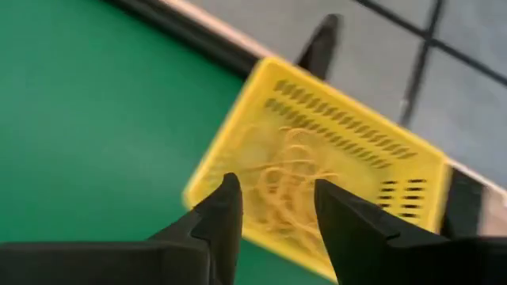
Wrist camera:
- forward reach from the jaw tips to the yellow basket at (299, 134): 11.0 centimeters
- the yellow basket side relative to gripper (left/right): right
